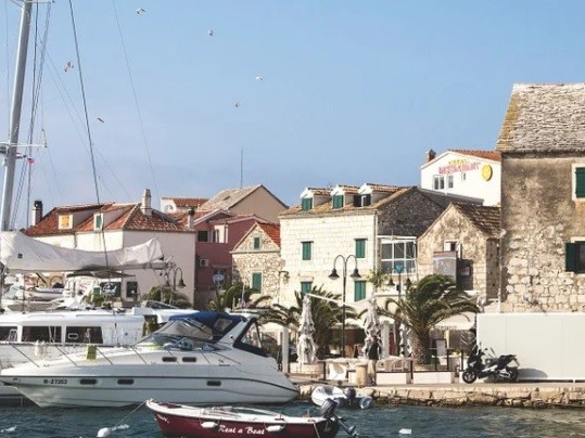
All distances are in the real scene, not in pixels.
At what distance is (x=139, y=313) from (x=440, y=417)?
10.9 m

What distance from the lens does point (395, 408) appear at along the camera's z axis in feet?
128

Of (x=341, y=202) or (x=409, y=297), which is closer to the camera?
(x=409, y=297)

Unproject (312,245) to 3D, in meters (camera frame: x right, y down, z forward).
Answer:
(0.90, 1.21, 61.91)

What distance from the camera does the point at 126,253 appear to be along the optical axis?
46334 mm

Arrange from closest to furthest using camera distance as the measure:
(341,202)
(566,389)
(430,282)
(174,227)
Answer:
(566,389)
(430,282)
(341,202)
(174,227)

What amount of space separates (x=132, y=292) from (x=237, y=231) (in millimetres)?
9403

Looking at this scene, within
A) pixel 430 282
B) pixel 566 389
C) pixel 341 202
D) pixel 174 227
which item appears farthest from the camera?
pixel 174 227

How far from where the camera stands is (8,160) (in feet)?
138

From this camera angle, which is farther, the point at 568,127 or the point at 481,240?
the point at 481,240

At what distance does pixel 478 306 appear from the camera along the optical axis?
48.2 metres

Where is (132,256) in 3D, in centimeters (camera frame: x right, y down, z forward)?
(-536, 125, 4644)

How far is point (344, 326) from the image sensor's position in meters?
52.5

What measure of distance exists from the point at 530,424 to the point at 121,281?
1126 inches

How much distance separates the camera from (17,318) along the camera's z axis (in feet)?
134

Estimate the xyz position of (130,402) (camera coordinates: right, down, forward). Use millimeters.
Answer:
(-4603, 5267, 39582)

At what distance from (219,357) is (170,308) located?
6383 mm

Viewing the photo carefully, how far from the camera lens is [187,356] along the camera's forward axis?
3924cm

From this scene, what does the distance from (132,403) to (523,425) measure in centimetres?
1187

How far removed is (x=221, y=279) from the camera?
72538mm

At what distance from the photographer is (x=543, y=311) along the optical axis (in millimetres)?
40249

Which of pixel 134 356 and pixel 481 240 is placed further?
pixel 481 240

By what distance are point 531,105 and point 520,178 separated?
10.0 ft
